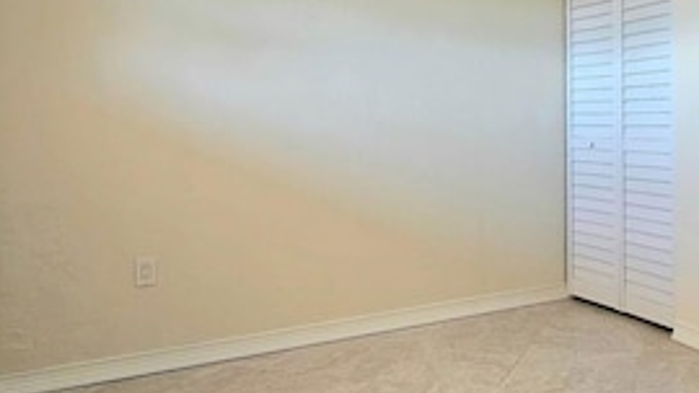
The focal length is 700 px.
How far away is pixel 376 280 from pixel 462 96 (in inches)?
42.3

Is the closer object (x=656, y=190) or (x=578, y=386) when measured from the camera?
(x=578, y=386)

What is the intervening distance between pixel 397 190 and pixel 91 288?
1392 millimetres

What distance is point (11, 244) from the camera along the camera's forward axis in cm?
329

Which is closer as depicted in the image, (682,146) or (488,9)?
(682,146)

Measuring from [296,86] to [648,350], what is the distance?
210 centimetres

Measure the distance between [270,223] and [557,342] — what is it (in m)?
1.50

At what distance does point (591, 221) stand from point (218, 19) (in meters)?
2.21

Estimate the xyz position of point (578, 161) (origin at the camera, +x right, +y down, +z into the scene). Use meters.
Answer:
(1.33, -0.20, 3.90)

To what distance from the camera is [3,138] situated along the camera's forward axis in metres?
3.24

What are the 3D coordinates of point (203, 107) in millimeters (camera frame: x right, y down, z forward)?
(-614, -416, 3424)

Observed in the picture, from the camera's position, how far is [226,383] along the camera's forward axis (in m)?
3.24

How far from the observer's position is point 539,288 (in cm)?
403

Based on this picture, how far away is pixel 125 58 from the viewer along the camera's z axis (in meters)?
3.32

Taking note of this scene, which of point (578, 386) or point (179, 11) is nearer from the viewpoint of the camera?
point (578, 386)

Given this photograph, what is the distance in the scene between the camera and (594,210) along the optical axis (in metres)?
3.80

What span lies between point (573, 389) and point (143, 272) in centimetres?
192

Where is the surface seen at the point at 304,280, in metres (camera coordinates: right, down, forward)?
(-0.18, 0.40, 3.63)

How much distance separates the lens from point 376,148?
145 inches

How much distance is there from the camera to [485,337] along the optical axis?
3515 millimetres

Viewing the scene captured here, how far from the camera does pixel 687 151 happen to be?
3.03 metres
